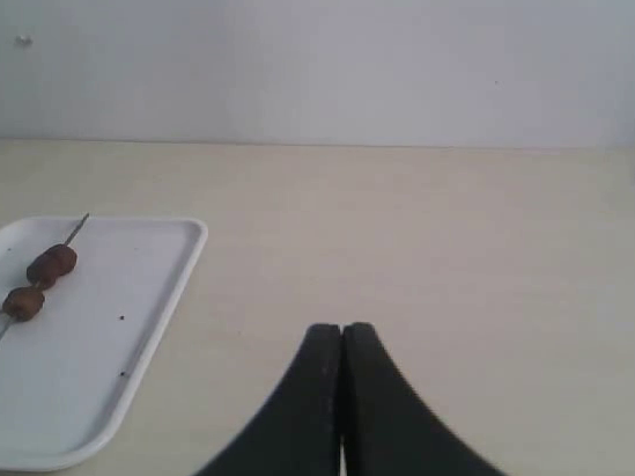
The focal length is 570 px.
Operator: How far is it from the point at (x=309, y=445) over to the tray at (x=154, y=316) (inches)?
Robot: 14.7in
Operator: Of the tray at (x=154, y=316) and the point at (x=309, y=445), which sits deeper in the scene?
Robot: the tray at (x=154, y=316)
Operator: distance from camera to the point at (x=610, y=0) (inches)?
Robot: 21.1in
